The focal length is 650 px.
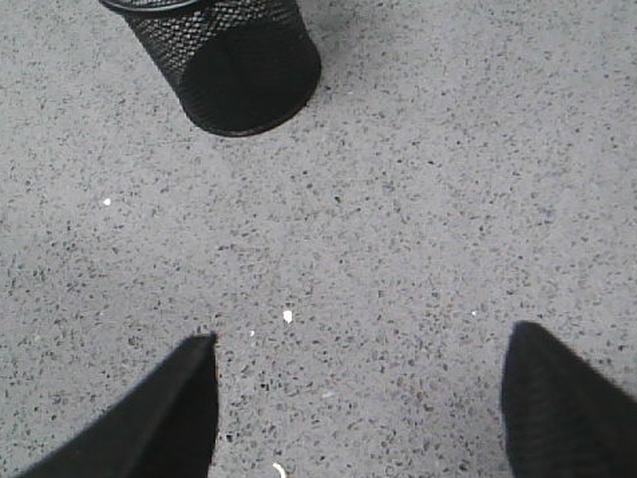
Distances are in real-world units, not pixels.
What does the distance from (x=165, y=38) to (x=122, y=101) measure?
0.352 ft

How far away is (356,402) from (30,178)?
0.223 metres

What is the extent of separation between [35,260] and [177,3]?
158 mm

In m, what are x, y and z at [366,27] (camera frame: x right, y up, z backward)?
(0.027, 0.120, -0.367)

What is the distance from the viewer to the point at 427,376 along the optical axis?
0.272 meters

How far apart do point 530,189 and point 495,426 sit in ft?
0.353

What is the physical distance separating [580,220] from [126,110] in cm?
25.3

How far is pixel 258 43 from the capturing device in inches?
12.03

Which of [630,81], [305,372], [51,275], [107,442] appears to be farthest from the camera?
[51,275]

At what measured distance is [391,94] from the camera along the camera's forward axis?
0.341m

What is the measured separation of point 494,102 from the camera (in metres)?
0.323

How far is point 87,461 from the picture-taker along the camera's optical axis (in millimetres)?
79

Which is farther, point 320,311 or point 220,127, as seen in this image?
point 220,127

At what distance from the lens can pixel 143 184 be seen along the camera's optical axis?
35.2 centimetres

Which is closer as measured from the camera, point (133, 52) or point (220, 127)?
point (220, 127)

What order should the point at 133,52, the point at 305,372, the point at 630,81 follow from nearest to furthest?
the point at 305,372, the point at 630,81, the point at 133,52

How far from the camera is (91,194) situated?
1.171 feet

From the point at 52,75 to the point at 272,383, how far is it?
245 mm

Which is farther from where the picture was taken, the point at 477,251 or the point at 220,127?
the point at 220,127

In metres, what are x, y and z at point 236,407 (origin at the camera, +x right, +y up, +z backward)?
(-0.034, -0.071, -0.286)

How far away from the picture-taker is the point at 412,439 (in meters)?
0.262

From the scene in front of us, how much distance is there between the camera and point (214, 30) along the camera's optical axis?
0.285 m

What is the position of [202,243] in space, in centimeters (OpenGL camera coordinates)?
(-5.7, -0.2, -32.7)
